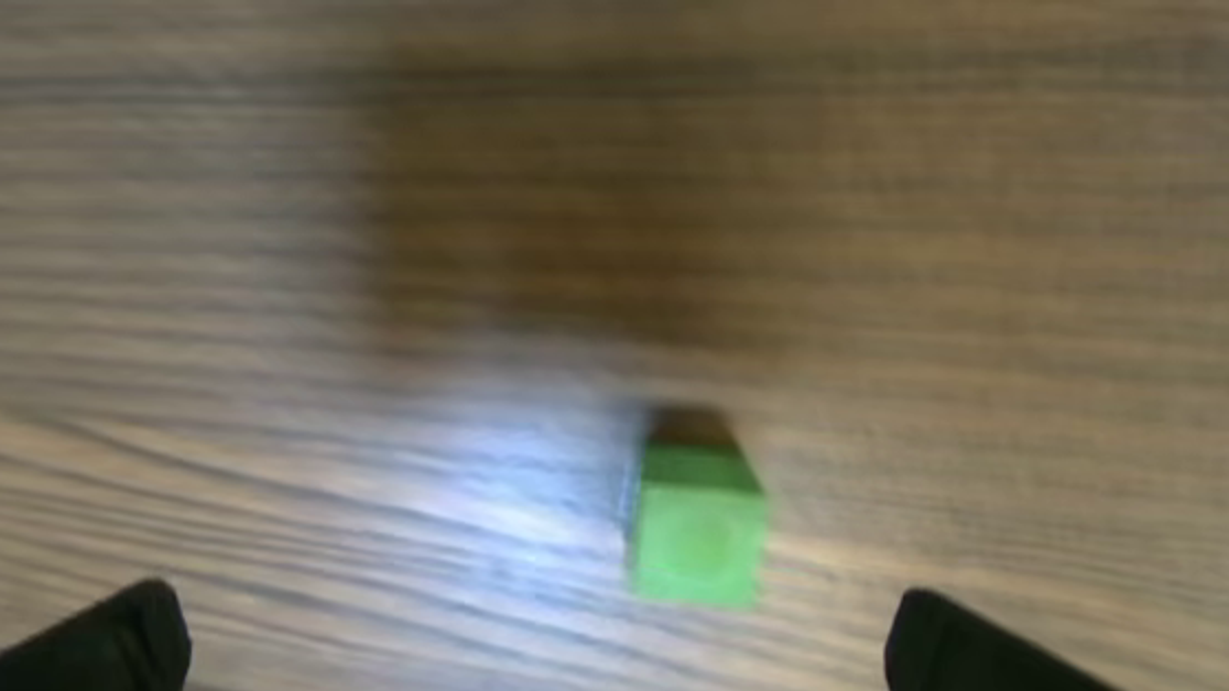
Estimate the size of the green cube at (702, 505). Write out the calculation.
True size ≈ 3.6 cm
Edges: (693, 601), (709, 448)
Apparent size = sqrt((709 - 693)^2 + (601 - 448)^2) = 154 px
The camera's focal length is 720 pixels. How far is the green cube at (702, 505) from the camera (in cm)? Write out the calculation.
Depth = focal length * true size / apparent size = 720 * 3.6 / 154 = 16.8 cm
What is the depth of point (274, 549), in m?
0.19
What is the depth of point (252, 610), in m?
0.20
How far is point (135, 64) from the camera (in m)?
0.17
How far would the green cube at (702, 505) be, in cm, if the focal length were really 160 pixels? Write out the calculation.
Depth = focal length * true size / apparent size = 160 * 3.6 / 154 = 3.7 cm
